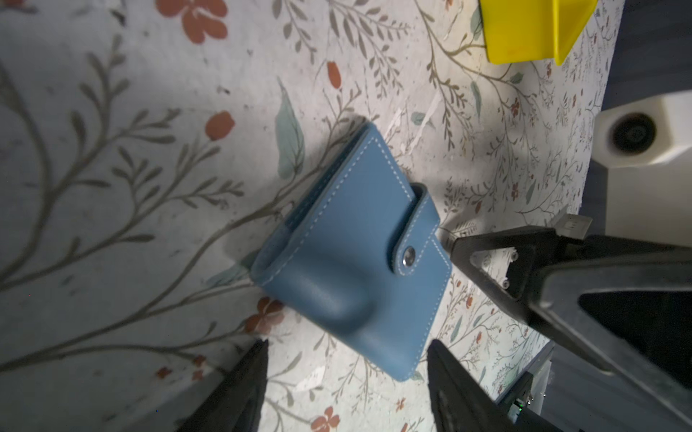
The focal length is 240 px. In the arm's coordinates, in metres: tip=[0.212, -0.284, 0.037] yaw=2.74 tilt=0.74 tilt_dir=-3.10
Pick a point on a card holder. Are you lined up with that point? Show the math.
Card holder: at (352, 261)
Spot straight below the gripper: (338, 347)
Error right in the image ≈ 0.005 m
Error up in the image ≈ 0.034 m
Image right, in the arm's axes = (cos(yaw), sin(yaw)) = (cos(2.74), sin(2.74)) = (-0.920, 0.391)
Image up, in the arm's axes = (-sin(yaw), cos(yaw)) = (-0.391, -0.920)
Move = error right × image right + error up × image up = 0.005 × (-0.920, 0.391) + 0.034 × (-0.391, -0.920) = (-0.018, -0.029) m
Goal = tip + move = (0.212, -0.284) + (-0.018, -0.029) = (0.194, -0.313) m
Distance to move = √((-0.018)² + (-0.029)²) = 0.034 m
Lined up (within 0.02 m)? 0.034 ≥ 0.02, so no
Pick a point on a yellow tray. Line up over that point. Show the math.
Yellow tray: at (525, 33)
Spot straight below the gripper: (338, 347)
Error right in the image ≈ 0.128 m
Error up in the image ≈ 0.141 m
Image right, in the arm's axes = (cos(yaw), sin(yaw)) = (cos(2.74), sin(2.74)) = (-0.920, 0.391)
Image up, in the arm's axes = (-sin(yaw), cos(yaw)) = (-0.391, -0.920)
Move = error right × image right + error up × image up = 0.128 × (-0.920, 0.391) + 0.141 × (-0.391, -0.920) = (-0.173, -0.080) m
Goal = tip + move = (0.212, -0.284) + (-0.173, -0.080) = (0.039, -0.364) m
Distance to move = √((-0.173)² + (-0.080)²) = 0.191 m
Already lined up (within 0.02 m)? 0.191 ≥ 0.02, so no
